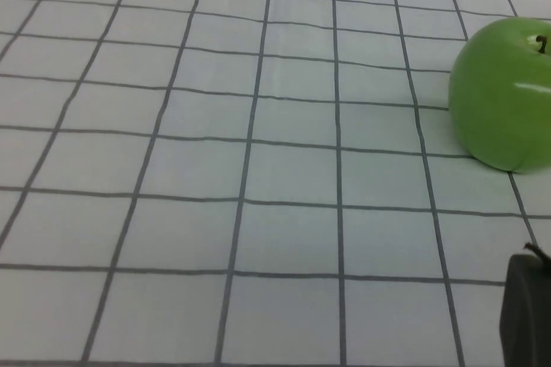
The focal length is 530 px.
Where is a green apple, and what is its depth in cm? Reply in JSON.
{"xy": [529, 75], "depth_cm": 25.0}
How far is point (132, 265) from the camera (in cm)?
22.4
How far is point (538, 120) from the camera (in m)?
0.254
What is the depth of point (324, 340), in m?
0.214
